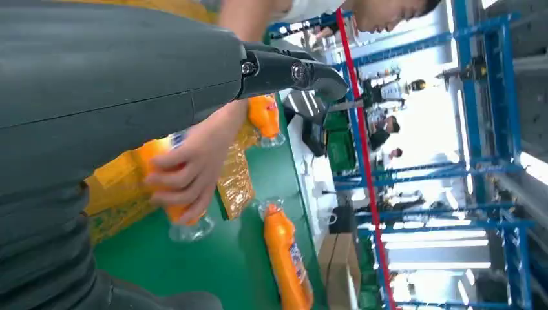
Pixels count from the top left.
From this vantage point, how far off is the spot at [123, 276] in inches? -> around 12.6 inches
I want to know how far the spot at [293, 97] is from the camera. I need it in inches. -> around 36.8 inches
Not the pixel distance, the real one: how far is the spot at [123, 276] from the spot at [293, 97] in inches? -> around 29.1 inches
